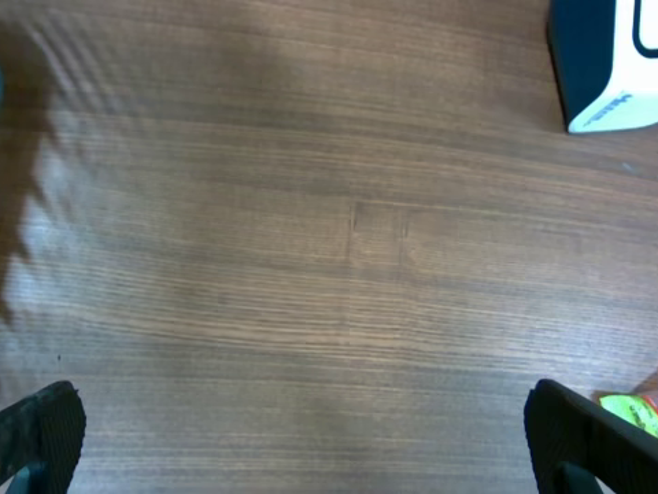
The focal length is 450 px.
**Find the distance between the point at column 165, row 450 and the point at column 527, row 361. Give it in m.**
0.238 m.

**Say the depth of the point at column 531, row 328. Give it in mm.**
310 mm.

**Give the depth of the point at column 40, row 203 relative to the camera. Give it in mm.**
258 mm.

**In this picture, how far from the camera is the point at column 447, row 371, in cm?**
29.3 cm.

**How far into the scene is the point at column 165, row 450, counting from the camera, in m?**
0.251 m.

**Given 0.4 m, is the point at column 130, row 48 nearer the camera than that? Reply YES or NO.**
YES.

